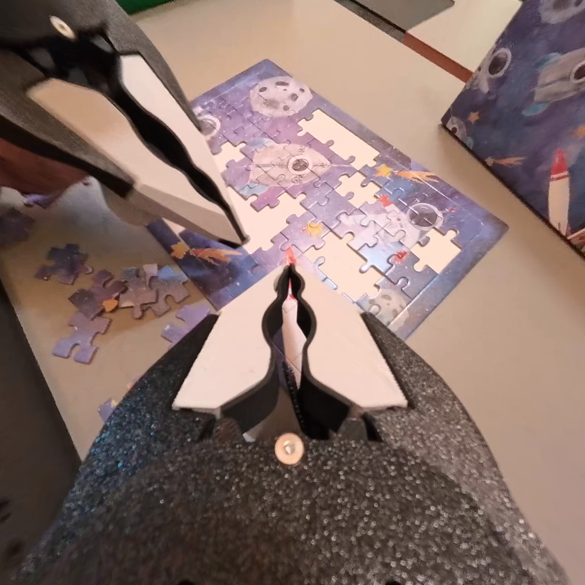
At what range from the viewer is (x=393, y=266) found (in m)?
0.187

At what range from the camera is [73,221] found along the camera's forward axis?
0.665ft

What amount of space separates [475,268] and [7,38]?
26.6 cm

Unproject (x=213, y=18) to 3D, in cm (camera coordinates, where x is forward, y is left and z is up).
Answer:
(29.9, 9.6, 33.4)

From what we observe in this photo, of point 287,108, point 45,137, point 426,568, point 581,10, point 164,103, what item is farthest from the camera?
point 287,108

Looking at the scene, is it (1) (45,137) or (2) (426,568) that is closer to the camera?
(2) (426,568)

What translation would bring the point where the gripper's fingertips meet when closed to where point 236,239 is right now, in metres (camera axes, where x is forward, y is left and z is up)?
(0.002, 0.035, 0.019)

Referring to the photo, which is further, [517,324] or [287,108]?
[287,108]

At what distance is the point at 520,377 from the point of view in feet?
0.523

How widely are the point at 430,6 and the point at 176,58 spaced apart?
0.316 metres

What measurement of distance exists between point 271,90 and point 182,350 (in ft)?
0.947

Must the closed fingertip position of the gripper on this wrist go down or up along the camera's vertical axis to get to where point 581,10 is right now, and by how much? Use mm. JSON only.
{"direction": "up", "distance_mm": 157}

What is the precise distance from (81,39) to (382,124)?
0.228 meters

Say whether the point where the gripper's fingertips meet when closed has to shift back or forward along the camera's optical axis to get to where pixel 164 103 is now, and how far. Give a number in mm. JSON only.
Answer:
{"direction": "back", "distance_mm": 26}

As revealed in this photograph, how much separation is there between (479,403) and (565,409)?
0.173ft

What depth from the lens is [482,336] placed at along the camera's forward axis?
0.552ft

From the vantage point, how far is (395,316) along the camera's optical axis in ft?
0.570

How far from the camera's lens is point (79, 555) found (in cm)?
3.9

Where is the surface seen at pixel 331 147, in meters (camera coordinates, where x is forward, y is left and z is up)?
(0.228, -0.037, 0.135)

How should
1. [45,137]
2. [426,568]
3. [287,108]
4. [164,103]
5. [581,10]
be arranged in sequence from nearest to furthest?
1. [426,568]
2. [45,137]
3. [164,103]
4. [581,10]
5. [287,108]

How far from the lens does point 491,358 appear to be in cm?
16.4

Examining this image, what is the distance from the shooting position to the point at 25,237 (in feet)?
0.649

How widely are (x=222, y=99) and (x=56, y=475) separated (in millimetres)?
324

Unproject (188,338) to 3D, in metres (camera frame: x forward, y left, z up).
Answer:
(0.084, 0.036, -0.016)

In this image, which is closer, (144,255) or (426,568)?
(426,568)

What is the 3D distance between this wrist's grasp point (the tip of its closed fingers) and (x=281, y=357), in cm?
6.0

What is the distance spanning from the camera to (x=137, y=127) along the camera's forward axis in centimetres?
12.6
